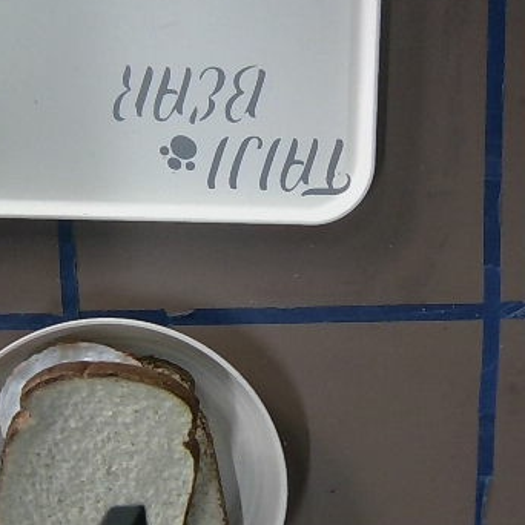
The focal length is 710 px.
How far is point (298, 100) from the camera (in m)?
0.42
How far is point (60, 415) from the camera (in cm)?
38.1
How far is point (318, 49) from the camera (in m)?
0.41
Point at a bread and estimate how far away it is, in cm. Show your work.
Location: (125, 450)
Opposite edges: (3, 459), (194, 486)
Size in pixels = √((194 - 3)² + (486 - 459)²) = 193 px
Real size ≈ 10.5 cm
Depth = focal length × real size / size in pixels = 710 × 10.5 / 193 = 38.6 cm
